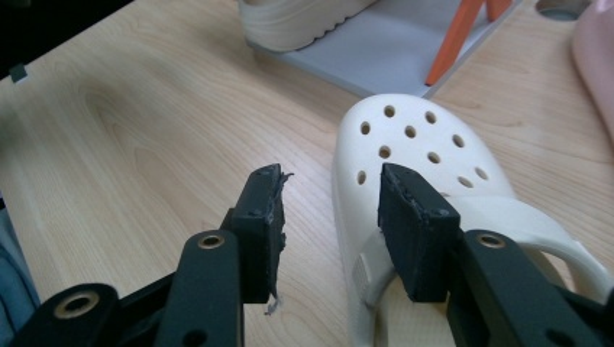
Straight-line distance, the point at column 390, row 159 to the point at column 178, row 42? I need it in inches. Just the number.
14.5
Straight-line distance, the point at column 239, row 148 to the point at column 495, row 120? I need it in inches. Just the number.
8.5
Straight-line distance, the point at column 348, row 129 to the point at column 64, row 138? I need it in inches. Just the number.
13.3
